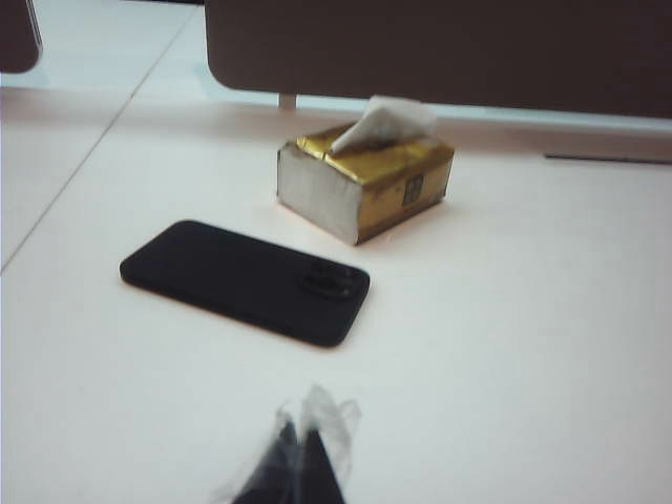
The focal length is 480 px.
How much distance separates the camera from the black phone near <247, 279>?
327 mm
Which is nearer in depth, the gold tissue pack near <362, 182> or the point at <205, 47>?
the gold tissue pack near <362, 182>
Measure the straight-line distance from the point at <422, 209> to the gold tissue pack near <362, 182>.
107 mm
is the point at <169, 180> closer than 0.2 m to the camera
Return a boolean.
false
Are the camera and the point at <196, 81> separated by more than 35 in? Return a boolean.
false
